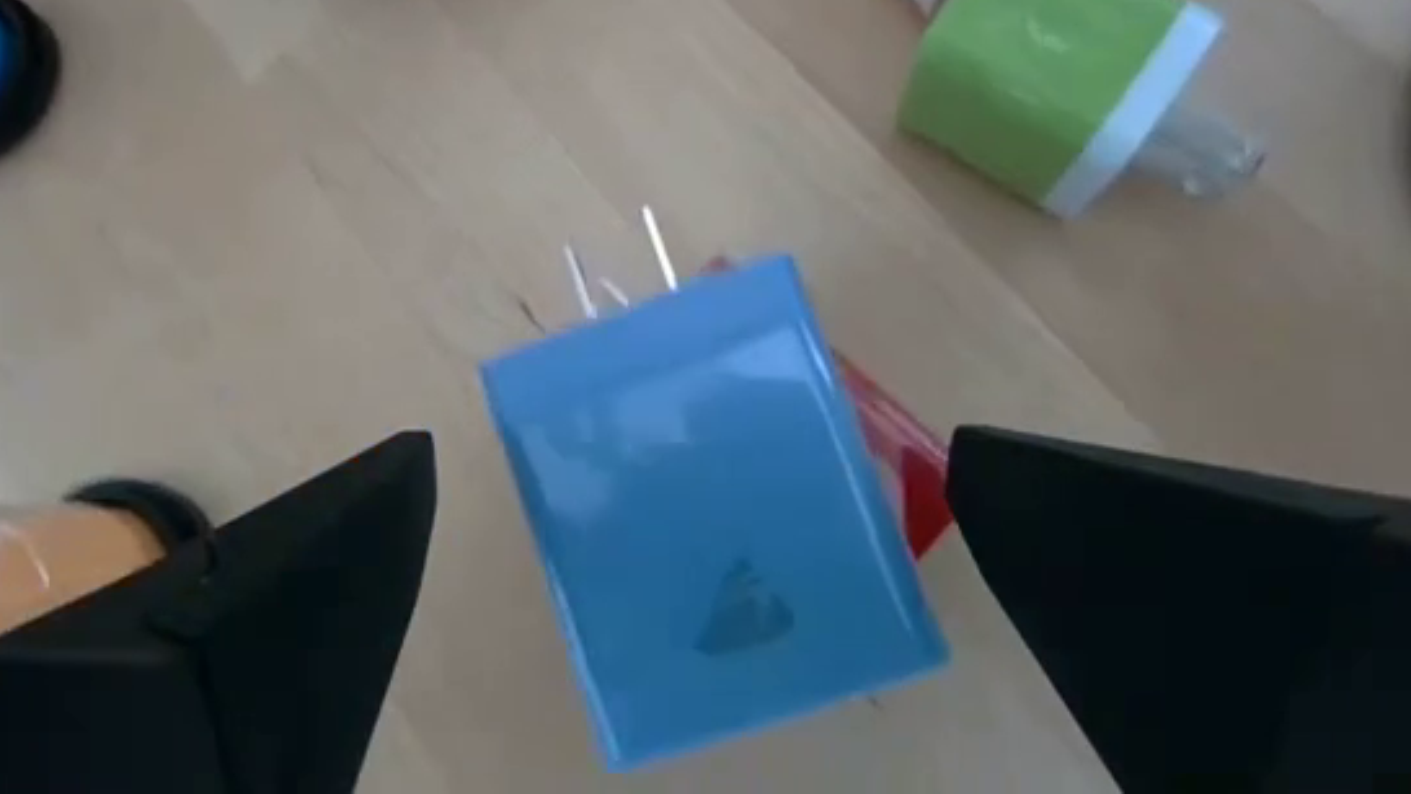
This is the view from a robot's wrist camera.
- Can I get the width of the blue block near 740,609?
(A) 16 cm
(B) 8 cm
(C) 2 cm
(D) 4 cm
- D
